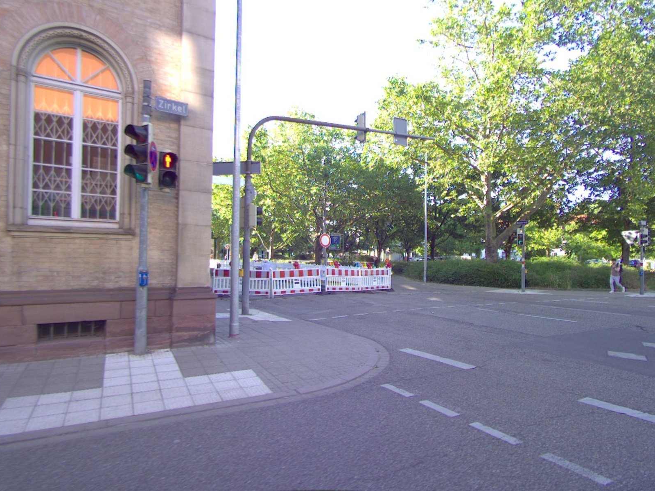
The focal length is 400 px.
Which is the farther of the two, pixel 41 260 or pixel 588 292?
pixel 588 292

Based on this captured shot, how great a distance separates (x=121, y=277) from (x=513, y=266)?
2163cm

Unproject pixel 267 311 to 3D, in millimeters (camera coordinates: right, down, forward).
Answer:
(-1651, 1737, 11090)

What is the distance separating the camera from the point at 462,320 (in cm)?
937

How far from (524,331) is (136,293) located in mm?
7279

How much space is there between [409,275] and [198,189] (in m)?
25.1

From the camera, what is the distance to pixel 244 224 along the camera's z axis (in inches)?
428

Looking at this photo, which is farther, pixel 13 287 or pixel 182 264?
pixel 182 264

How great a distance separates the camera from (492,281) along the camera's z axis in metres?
22.8

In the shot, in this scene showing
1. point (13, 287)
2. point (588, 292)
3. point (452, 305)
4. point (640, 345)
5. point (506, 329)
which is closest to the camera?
point (13, 287)

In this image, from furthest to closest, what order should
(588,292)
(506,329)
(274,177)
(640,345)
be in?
(274,177), (588,292), (506,329), (640,345)

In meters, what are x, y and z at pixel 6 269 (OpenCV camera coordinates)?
(-4.32, 0.30, 5.38)

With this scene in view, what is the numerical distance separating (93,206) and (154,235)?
104 cm

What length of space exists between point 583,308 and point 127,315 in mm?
12389

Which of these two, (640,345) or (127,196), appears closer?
(127,196)

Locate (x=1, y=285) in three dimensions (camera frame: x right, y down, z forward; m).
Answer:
(-4.39, 0.52, 5.38)

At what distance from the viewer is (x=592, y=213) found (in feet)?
94.6

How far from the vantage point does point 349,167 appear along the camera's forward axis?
34.5m

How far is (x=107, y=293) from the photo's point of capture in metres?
5.96

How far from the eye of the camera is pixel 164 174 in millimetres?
6234

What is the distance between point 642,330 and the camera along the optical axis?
27.9 ft

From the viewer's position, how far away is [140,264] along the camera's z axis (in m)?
6.03

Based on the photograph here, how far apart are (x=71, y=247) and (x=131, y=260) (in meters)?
0.81
